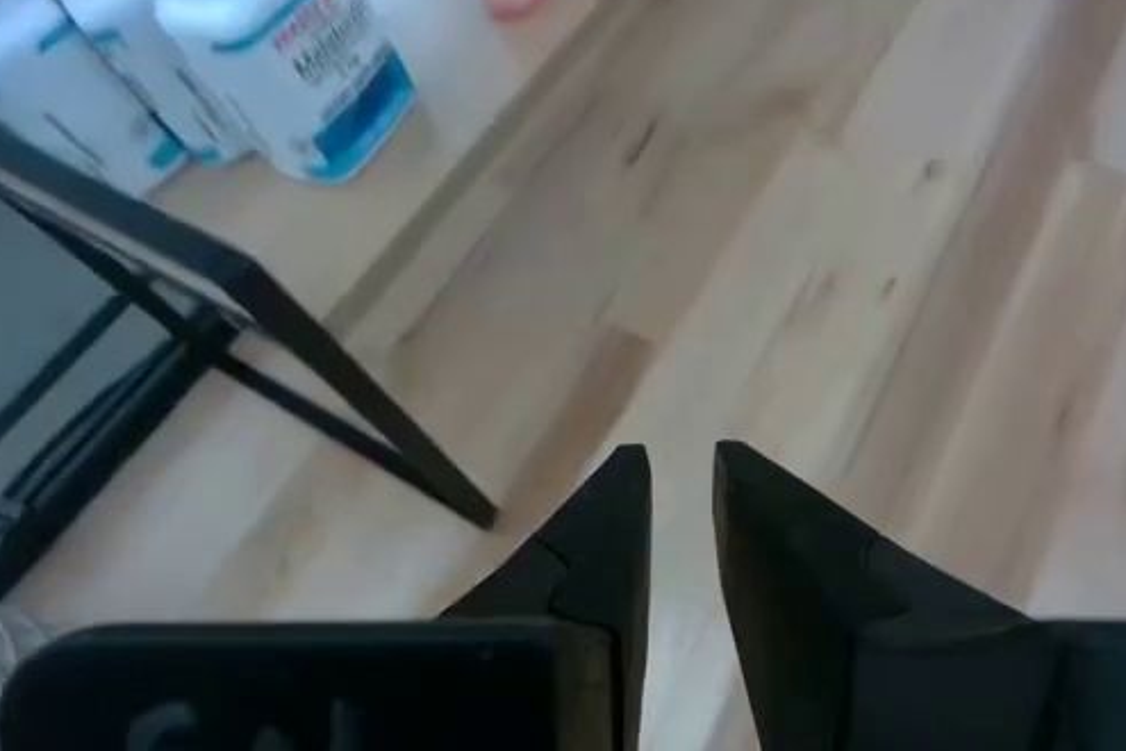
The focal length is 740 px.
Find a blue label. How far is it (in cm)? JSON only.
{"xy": [362, 124], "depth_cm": 23.5}
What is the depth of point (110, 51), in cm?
21.6
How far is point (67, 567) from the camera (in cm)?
35.9
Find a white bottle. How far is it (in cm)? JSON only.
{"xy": [267, 14], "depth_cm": 19.9}
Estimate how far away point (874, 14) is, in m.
0.45
